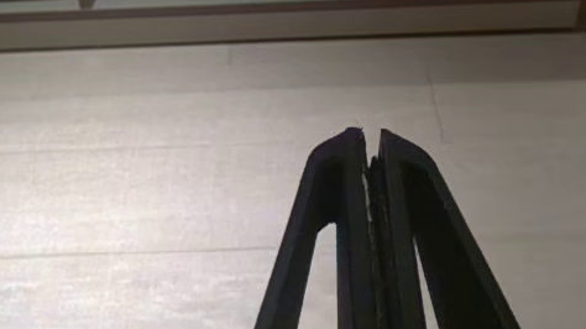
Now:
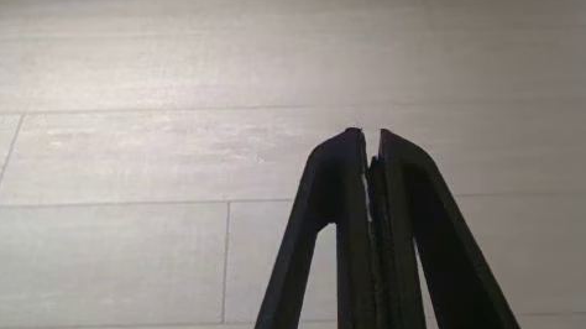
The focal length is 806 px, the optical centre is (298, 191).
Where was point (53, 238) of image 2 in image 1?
out of view
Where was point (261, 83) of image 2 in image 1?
[240, 214]
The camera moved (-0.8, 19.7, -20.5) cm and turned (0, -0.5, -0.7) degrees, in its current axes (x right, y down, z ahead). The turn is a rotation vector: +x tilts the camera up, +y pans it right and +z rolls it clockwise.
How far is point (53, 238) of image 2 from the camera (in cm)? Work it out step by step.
In image 1: out of view, so can't triangulate
Estimated depth: about 101.8 cm
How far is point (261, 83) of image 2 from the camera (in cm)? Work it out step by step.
In image 1: (240, 214)
Lens distortion: small
With the camera's turn undone = (240, 214) rotated by (0, 0.5, 0.7) degrees = (247, 213)
Parallax in y = 213 - 83 = 130 px
Pixels from centre = 213 - 191 = 22 px
Depth = (focal length * move down - pixels from centre * move ahead) / parallax = (806 * 19.7 - 22 * (-20.5)) / 130 = (15878.2 - (-451)) / 130 = 16329.2 / 130 = 125.6 cm
